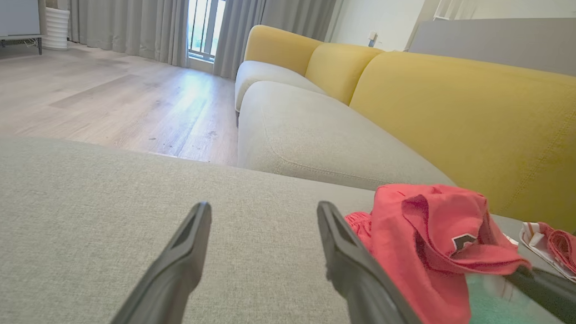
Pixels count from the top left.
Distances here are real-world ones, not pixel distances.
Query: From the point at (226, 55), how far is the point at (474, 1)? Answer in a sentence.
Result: Measured in 3D, the distance from the point at (226, 55) to the point at (474, 1) is 252.9 cm.
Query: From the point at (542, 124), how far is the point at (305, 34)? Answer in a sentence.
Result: Measured in 3D, the distance from the point at (542, 124) to the point at (305, 34) is 318.7 cm.
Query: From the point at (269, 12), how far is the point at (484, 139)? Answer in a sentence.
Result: Measured in 3D, the distance from the point at (269, 12) to the point at (484, 139) is 312.6 cm.
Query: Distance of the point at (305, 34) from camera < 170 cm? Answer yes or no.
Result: no
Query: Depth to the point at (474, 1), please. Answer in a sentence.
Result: The depth of the point at (474, 1) is 172.3 cm.
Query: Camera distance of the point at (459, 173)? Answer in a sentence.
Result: In camera coordinates, the point at (459, 173) has a depth of 83.2 cm.
